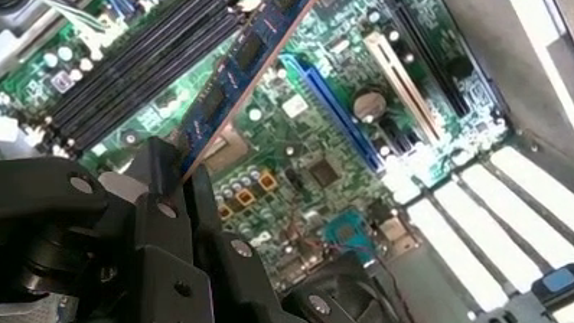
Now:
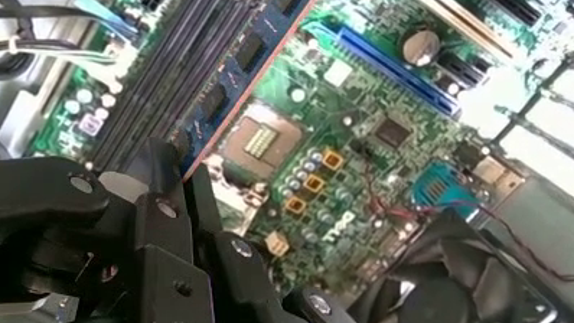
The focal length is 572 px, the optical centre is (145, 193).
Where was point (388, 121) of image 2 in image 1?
[323, 162]
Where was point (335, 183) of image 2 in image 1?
[262, 203]
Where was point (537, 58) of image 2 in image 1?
[457, 146]
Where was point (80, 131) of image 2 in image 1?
[50, 85]
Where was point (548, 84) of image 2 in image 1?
[459, 171]
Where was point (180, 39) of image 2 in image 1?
[169, 31]
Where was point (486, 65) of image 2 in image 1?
[416, 139]
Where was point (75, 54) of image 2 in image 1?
[72, 11]
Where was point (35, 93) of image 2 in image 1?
[18, 35]
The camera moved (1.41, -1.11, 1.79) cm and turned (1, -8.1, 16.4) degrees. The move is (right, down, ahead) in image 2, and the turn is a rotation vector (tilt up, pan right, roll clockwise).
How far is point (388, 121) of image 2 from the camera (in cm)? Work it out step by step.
Same point in image 1: (323, 162)
Lens distortion: small
Without the rotation = (323, 162) rotated by (-1, 8.1, -16.4) degrees = (399, 107)
Parallax in y = 107 - 121 = -14 px
Pixels from centre = 107 - 193 = -86 px
Depth = (focal length · move down - pixels from centre · move ahead) / parallax = (572 · (-1.11) - (-86) · 1.79) / (-14) = (-634.92 - (-153.94)) / (-14) = -480.98 / (-14) = 34.4 cm
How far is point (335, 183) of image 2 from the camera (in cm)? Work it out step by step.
Same point in image 1: (262, 203)
Lens distortion: small
Without the rotation = (262, 203) rotated by (-1, 8.1, -16.4) degrees = (348, 167)
Parallax in y = 167 - 183 = -16 px
Pixels from centre = 167 - 193 = -26 px
Depth = (focal length · move down - pixels from centre · move ahead) / parallax = (572 · (-1.11) - (-26) · 1.79) / (-16) = (-634.92 - (-46.54)) / (-16) = -588.38 / (-16) = 36.8 cm
